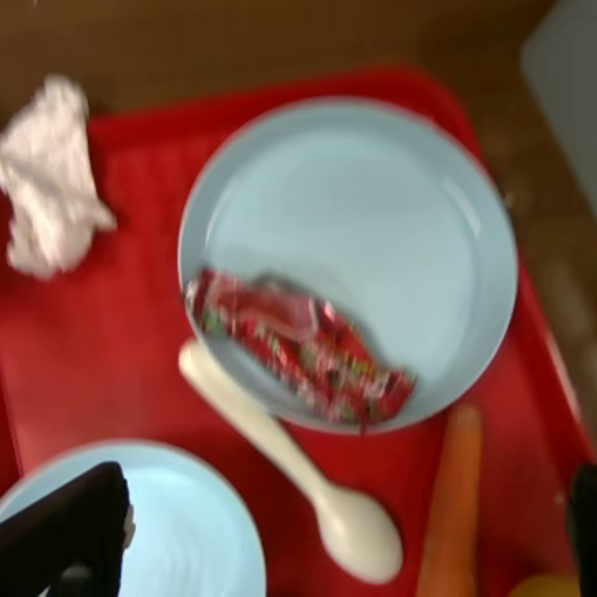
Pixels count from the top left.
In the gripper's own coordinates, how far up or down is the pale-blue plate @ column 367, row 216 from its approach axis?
down 0.023 metres
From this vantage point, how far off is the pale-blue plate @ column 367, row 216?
0.317 metres
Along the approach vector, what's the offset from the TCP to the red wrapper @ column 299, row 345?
0.175 metres
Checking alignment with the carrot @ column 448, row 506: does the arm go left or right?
right
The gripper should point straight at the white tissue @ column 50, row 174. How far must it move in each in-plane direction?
left 0.155 metres / up 0.009 metres
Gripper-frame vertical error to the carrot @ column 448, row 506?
down 0.141 metres
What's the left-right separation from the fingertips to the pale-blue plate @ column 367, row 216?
right 0.009 metres
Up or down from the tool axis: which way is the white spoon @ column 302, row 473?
down
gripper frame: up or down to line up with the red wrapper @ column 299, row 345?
down
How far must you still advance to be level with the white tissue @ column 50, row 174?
0.204 metres
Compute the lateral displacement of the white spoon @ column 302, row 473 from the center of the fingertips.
left 0.025 metres
